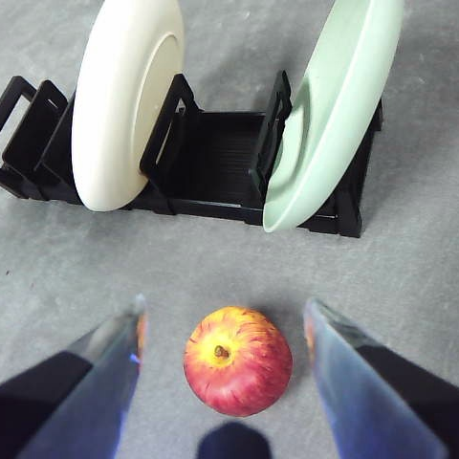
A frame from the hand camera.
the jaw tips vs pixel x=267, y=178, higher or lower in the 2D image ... lower
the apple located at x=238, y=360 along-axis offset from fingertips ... 0.11 m
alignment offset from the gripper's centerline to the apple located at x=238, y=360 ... right 0.01 m / down 0.10 m
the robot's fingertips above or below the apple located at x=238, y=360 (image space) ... above
